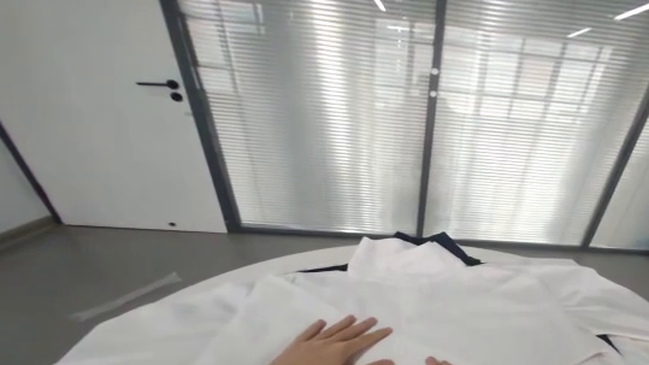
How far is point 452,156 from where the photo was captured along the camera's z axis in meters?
4.566

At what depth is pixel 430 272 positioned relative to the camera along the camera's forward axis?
0.589m

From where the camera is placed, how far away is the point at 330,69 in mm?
3826

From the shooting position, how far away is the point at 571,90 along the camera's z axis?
562.1 centimetres

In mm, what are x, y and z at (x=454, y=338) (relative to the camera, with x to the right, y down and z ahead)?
(149, 250, 415)

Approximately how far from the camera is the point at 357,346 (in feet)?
1.394

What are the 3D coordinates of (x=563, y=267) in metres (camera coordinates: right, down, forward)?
(0.404, 0.178, 0.567)

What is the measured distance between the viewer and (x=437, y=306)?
49.9 centimetres

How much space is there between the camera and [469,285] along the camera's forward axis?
1.776ft

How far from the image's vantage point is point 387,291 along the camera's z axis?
1.808 feet

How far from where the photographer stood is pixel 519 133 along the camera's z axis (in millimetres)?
5931

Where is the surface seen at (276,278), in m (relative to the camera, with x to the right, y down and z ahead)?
(-0.077, 0.193, 0.612)
